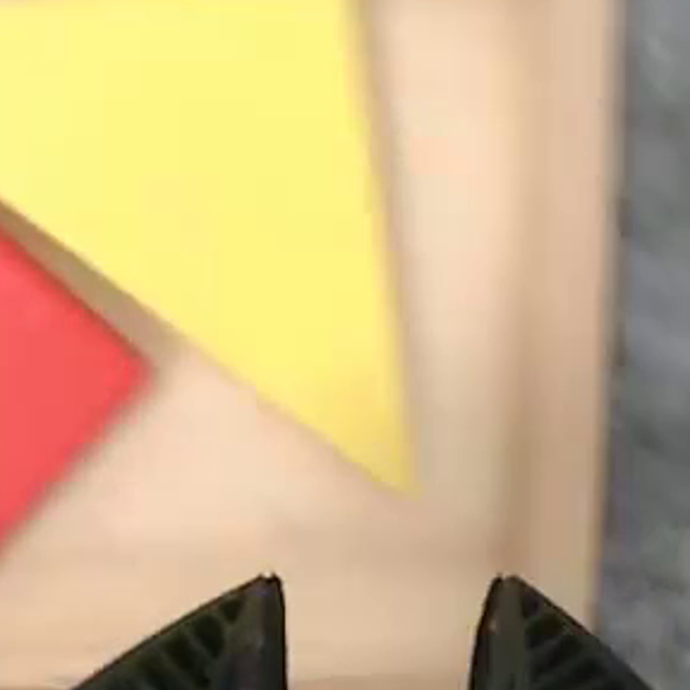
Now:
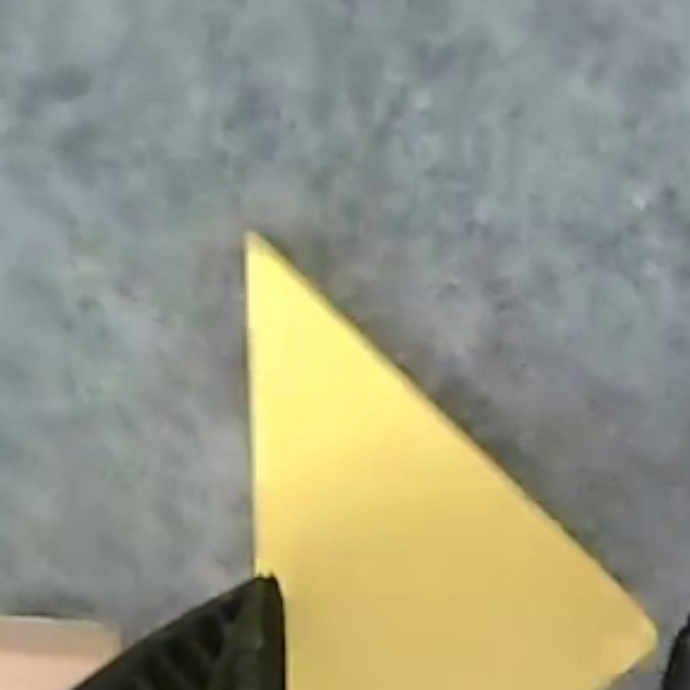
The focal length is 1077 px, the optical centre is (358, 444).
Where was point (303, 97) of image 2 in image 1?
out of view
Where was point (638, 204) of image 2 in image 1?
out of view
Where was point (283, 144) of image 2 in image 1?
out of view
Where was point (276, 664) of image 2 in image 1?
on the gripper
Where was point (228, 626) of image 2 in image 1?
on the gripper
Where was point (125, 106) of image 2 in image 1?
out of view
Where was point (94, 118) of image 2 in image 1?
out of view
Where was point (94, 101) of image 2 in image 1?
out of view
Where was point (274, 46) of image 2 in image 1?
out of view
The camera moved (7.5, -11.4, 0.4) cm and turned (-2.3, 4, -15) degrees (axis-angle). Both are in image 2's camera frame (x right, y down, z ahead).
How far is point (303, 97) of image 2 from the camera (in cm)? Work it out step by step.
Same point in image 1: out of view, so can't triangulate
Depth by eye ≈ 11.8 cm
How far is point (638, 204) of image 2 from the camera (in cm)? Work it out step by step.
Same point in image 1: out of view, so can't triangulate
Depth by eye ≈ 12.6 cm
